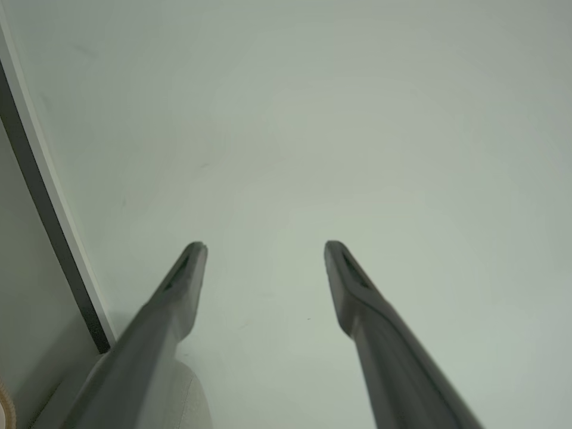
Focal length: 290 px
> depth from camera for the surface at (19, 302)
Around 51.2 cm.
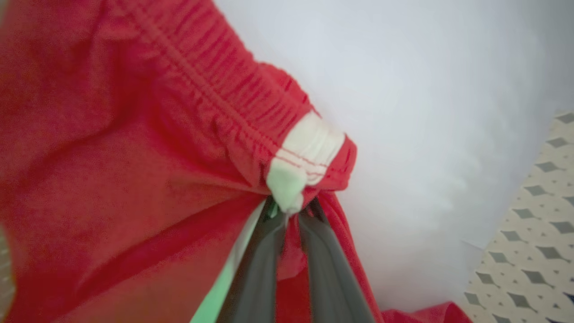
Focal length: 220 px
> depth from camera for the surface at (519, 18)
Around 18.2 cm.
